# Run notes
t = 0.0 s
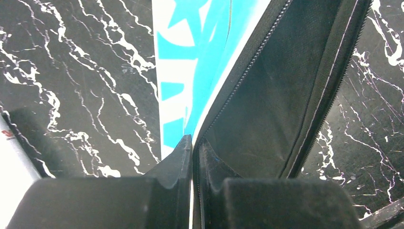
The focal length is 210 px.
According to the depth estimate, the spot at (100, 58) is 30.6 cm from the camera.
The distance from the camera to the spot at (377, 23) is 25.9 cm.
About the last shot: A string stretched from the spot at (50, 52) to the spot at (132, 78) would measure 13.6 cm.
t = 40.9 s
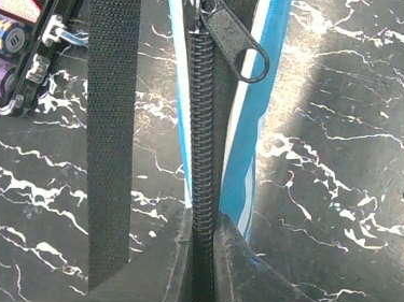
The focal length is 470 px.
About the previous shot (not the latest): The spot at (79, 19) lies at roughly 29.8 cm from the camera.
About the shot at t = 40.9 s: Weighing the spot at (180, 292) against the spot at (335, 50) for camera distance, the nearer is the spot at (180, 292).
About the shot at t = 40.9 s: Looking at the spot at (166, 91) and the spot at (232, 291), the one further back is the spot at (166, 91).
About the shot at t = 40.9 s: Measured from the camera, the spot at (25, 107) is 51.0 cm away.
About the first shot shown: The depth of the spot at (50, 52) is 31.2 cm.
